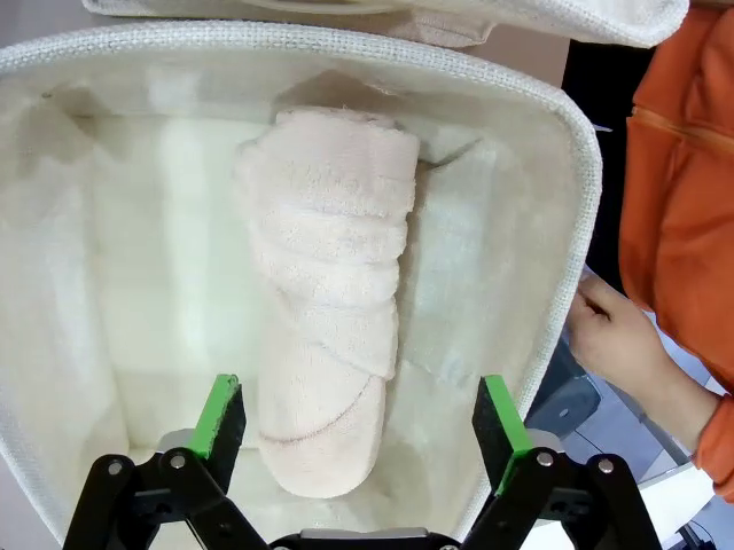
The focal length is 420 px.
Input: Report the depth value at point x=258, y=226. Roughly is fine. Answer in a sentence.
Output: Point x=258, y=226 lies at roughly 16 cm from the camera.
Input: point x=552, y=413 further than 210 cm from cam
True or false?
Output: false
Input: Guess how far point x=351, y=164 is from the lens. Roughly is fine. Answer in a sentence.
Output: Looking through the camera, point x=351, y=164 is about 15 cm away.
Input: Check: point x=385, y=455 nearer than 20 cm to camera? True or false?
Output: false
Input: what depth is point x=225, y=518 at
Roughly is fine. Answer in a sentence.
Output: Looking through the camera, point x=225, y=518 is about 7 cm away.
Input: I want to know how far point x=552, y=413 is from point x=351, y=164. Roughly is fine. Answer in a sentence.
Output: The estimated distance from point x=351, y=164 to point x=552, y=413 is 120 cm.
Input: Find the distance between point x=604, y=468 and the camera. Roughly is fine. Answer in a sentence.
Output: From the look of it, point x=604, y=468 is 8 cm from the camera.
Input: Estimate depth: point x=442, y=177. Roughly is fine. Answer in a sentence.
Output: The distance between the lens and point x=442, y=177 is 20 cm.
